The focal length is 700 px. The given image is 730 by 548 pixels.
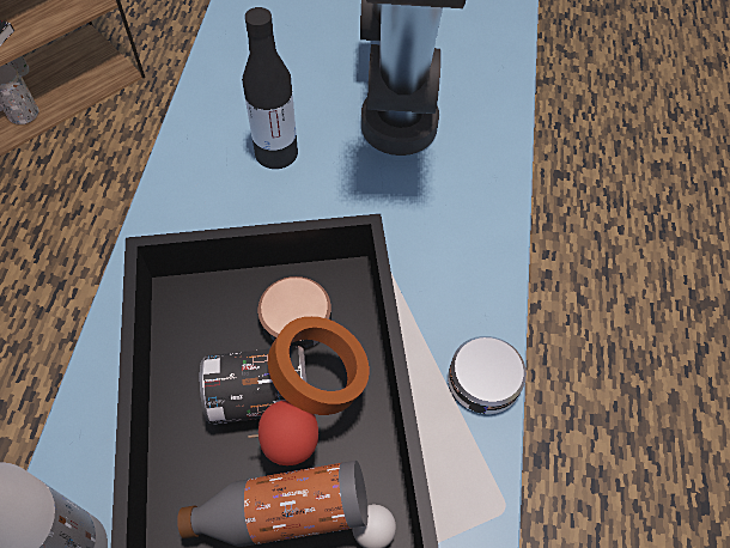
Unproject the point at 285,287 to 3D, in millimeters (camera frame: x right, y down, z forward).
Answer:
(-94, 16, 831)

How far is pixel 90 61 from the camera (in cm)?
205.8

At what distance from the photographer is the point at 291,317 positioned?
31.94 inches

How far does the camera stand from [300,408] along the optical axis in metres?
0.701

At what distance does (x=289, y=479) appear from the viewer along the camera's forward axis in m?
0.675

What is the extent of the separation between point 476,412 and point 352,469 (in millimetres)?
188

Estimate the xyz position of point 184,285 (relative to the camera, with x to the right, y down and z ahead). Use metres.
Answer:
(-0.223, 0.014, 0.870)

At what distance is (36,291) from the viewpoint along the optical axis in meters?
1.679

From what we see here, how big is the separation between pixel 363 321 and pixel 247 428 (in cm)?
18.6

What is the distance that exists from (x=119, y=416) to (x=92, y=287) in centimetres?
106.4

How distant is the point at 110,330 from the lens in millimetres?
840

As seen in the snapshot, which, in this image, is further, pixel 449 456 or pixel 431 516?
pixel 449 456

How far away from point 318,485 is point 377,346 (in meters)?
0.214

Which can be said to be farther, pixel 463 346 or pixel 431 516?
pixel 463 346

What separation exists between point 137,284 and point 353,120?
404 millimetres

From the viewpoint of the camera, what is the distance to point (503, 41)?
1108 millimetres

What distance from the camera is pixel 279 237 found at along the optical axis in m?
0.835

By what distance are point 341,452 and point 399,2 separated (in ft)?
1.526

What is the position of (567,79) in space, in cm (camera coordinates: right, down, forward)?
(59.8, -57.4, 207.5)

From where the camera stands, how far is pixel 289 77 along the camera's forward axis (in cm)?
86.0
